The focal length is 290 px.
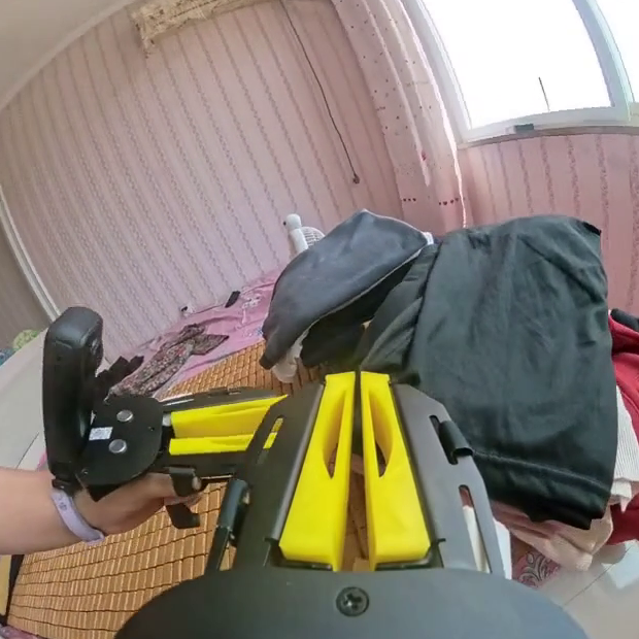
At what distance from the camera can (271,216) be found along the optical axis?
6.245 feet

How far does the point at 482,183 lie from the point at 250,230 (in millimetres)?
1504

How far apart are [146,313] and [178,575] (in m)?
2.003

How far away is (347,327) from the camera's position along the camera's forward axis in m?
0.507

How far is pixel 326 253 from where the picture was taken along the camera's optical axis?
0.590 meters

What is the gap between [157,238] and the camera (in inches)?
71.16

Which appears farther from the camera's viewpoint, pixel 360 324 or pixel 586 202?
pixel 586 202

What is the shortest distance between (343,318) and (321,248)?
190mm

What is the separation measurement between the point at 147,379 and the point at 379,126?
6.643ft

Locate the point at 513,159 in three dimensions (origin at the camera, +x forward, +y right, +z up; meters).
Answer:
(1.232, 0.995, 0.922)

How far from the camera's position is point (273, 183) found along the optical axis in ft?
5.987

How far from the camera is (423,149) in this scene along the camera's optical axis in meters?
1.477

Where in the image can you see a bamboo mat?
(105, 571)

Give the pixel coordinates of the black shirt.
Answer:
[507,355]

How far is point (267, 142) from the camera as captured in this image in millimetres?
1718

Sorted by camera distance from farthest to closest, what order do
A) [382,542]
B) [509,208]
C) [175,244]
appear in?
[175,244]
[509,208]
[382,542]

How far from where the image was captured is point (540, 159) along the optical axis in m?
1.074

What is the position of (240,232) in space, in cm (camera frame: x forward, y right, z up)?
(190.4, -53.1, 59.1)

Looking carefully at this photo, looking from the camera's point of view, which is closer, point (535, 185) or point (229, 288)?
point (535, 185)
